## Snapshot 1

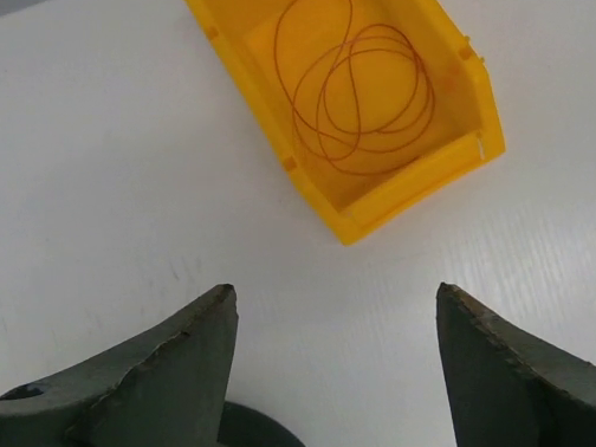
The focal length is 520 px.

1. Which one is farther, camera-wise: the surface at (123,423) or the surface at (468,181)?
The surface at (468,181)
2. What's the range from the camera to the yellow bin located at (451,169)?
Roughly 31.6 centimeters
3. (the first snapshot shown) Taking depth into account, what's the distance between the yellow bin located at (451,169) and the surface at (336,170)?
Roughly 8.5 centimeters
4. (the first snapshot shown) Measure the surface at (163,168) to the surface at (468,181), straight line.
Roughly 22.8 centimeters
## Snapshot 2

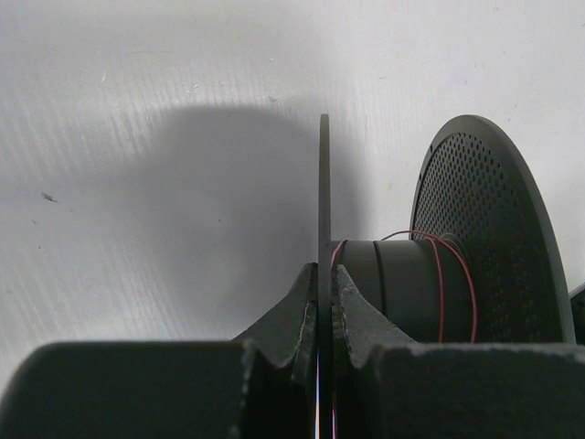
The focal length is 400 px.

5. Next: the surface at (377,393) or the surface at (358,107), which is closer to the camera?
The surface at (377,393)
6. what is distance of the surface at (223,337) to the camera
Roughly 27.4 centimeters
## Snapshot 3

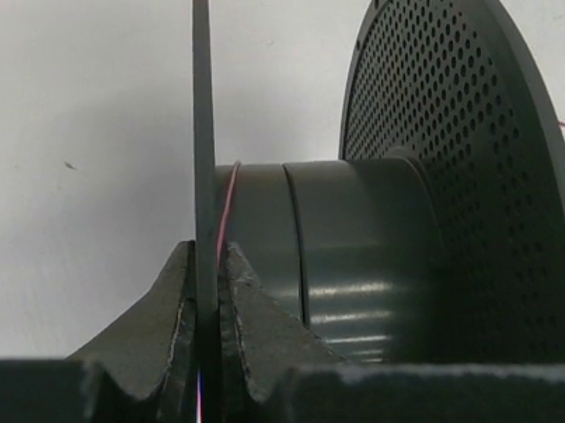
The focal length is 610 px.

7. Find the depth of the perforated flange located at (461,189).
Roughly 16.1 centimeters
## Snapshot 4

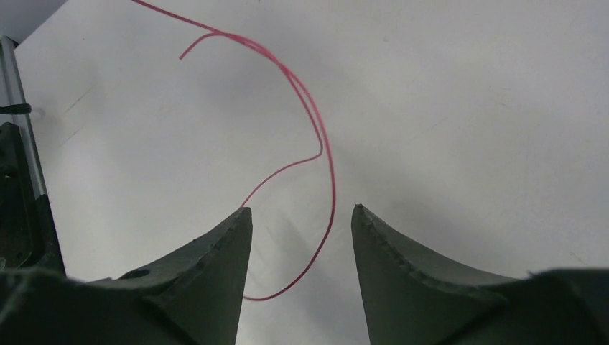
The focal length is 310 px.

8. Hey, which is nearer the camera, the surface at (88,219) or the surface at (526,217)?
The surface at (526,217)
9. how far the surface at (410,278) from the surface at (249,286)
Roughly 14.1 centimeters
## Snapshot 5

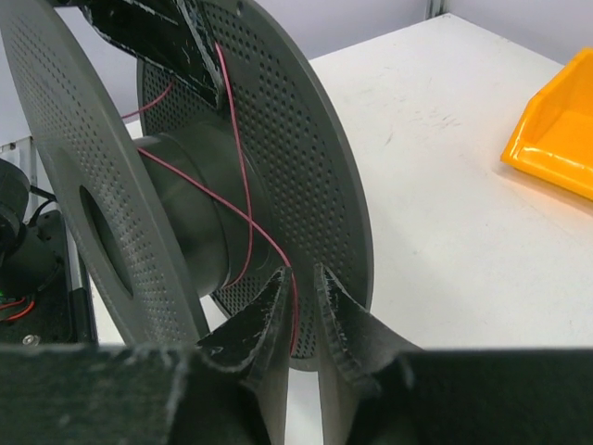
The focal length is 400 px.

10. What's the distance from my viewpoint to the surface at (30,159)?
Roughly 59.3 centimeters
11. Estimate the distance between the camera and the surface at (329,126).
Roughly 13.5 centimeters
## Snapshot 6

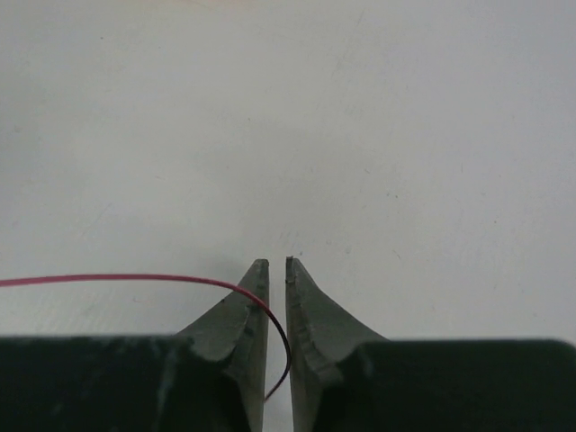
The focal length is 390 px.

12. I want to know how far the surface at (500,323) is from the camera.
Roughly 22.8 centimeters
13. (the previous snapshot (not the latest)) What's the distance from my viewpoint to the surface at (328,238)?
Roughly 15.9 centimeters
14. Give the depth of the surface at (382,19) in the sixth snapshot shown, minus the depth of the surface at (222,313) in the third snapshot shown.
19.6 centimeters
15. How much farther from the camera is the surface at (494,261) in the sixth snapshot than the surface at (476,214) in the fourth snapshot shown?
8.1 centimeters
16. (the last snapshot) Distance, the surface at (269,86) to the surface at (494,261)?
Roughly 18.3 centimeters
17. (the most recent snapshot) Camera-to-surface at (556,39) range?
Roughly 31.1 centimeters
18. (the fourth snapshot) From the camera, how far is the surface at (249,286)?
Roughly 19.0 centimeters
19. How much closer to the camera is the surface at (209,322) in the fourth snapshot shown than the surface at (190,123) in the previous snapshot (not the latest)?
12.0 centimeters
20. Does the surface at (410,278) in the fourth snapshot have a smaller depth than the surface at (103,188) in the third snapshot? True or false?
True
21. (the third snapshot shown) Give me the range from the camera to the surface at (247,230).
Roughly 16.7 centimeters
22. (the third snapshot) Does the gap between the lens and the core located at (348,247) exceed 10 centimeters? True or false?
True
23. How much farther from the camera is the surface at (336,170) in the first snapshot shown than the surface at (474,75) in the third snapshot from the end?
17.9 centimeters
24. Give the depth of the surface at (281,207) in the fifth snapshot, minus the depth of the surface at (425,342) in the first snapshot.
-18.3 centimeters
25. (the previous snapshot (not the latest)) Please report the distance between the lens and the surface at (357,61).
Roughly 65.9 centimeters
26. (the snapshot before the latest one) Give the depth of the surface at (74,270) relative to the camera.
Roughly 43.8 centimeters
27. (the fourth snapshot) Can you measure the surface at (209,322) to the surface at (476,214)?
Roughly 14.0 centimeters
